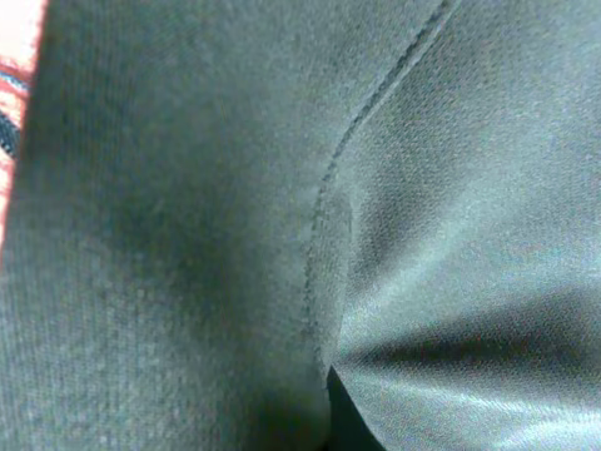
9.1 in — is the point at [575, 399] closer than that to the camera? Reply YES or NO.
YES

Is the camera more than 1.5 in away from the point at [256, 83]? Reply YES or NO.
YES

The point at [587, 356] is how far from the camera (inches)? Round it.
~4 in

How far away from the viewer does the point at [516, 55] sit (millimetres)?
~61 mm

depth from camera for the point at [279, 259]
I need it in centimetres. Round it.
~7 cm

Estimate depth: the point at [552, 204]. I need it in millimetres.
~81 mm

